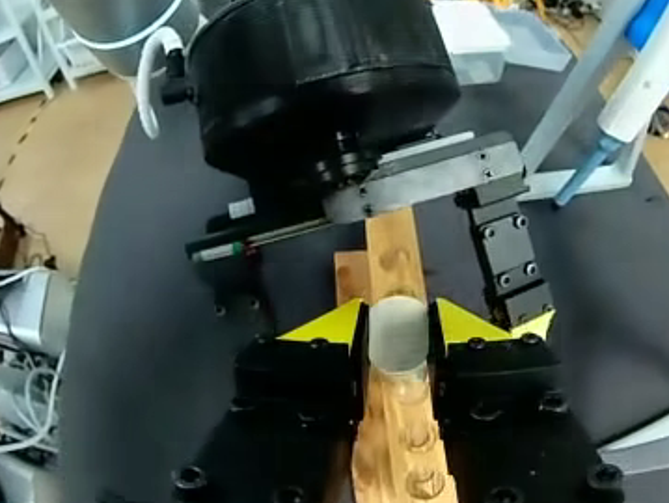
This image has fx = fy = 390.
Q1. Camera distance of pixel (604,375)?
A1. ~27.3 centimeters

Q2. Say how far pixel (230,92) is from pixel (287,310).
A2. ~28.8 centimeters

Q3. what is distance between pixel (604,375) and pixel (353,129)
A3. ~32.6 centimeters

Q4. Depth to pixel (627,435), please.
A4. ~24.2 centimeters

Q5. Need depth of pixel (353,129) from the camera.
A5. ~8.4 centimeters

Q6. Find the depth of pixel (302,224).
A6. ~14.7 centimeters

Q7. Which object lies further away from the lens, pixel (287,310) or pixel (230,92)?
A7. pixel (287,310)

